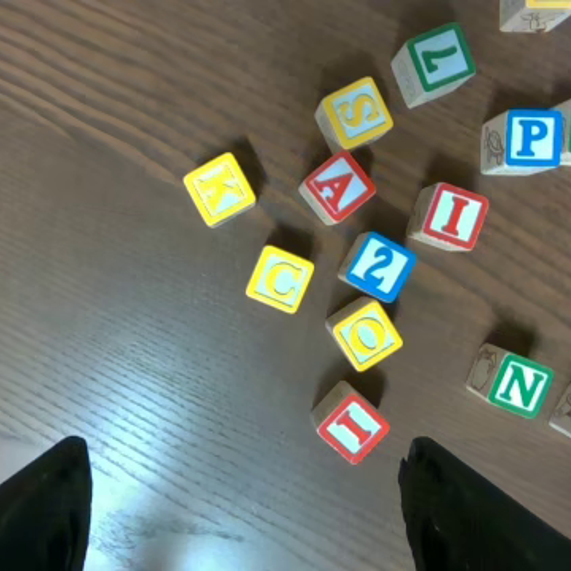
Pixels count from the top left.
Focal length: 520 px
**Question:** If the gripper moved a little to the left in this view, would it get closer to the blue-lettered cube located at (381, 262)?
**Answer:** no

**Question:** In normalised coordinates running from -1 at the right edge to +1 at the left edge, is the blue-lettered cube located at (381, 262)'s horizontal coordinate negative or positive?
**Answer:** negative

